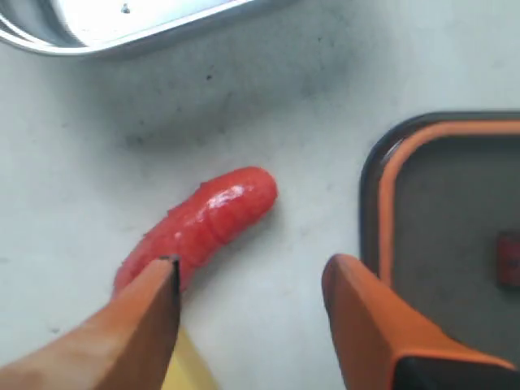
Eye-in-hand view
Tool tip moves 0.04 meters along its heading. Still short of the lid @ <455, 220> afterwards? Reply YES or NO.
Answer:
YES
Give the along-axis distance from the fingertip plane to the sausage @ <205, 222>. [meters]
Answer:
About 0.046 meters, forward only.
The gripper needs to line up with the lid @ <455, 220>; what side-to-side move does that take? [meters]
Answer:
Looks like 0.101 meters right.
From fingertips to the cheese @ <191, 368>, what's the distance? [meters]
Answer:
0.079 meters, roughly.
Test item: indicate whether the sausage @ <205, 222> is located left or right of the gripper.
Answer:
Left, judging by the image.
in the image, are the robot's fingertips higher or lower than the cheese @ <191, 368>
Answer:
The robot's fingertips are higher in the image.
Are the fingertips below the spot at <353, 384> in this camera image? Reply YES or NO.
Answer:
NO.
